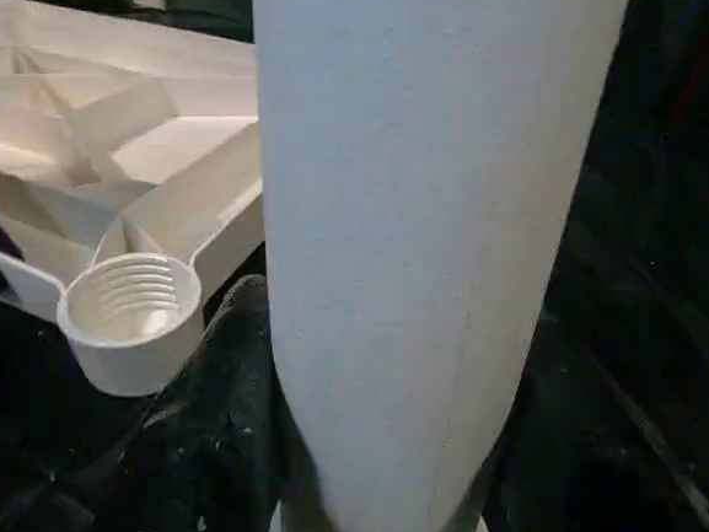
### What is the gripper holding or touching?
It appears to be holding a large, pale, tapered piece that looks like a leg.

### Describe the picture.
A large pale tapered piece fills the middle of the view, with a white ribbed plastic part that has a round threaded socket to its left, against a dark background.

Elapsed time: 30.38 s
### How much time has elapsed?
30.38 s

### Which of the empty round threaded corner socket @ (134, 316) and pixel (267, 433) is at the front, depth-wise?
pixel (267, 433)

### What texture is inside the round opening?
The inside has raised, curved ridges like screw threads.

